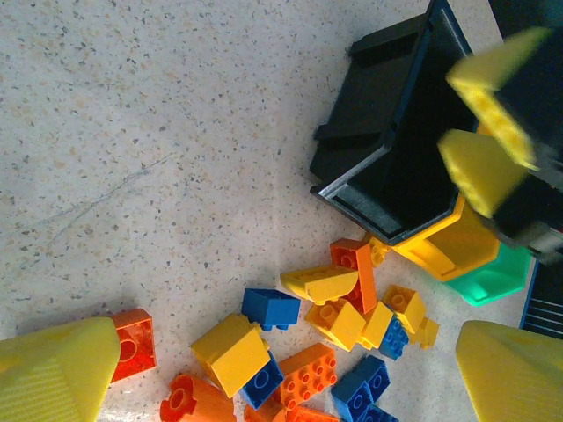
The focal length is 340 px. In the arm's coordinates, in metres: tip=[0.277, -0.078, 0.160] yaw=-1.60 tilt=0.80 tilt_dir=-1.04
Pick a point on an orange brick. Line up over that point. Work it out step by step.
Orange brick: pixel (308, 371)
Where the gripper would land: (124, 251)
Offset right in the image ≈ 0.135 m
Offset up in the image ≈ -0.117 m
Image right, in the arm's axes = (cos(yaw), sin(yaw)) = (cos(-1.60), sin(-1.60)) = (-0.029, -1.000)
Image up, in the arm's axes = (-sin(yaw), cos(yaw)) = (1.000, -0.029)
Move = offset right * image right + offset up * image up = 0.135 * (-0.029, -1.000) + (-0.117) * (1.000, -0.029) = (-0.121, -0.132) m
Target = tip + move = (0.277, -0.078) + (-0.121, -0.132) = (0.156, -0.210) m
Distance to move = sqrt((-0.121)^2 + (-0.132)^2) = 0.179 m
Lined up already (within 0.02 m)? 0.179 >= 0.02, so no
